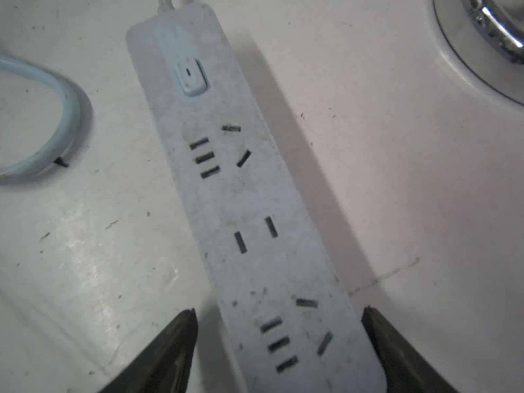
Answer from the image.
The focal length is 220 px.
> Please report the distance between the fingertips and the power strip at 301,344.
0.025 m
